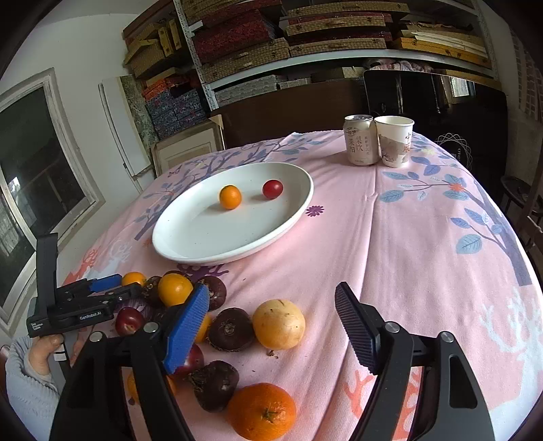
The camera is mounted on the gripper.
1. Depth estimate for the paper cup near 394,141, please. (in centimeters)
Its depth is about 28.3 cm.
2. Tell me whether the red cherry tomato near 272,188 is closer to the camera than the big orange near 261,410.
No
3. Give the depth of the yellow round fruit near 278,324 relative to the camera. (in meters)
Estimated at 0.143 m.
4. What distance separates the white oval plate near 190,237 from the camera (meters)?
The camera is 0.305 m from the white oval plate near 190,237.
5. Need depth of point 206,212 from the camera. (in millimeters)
That's 355 mm.
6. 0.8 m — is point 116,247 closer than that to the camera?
Yes
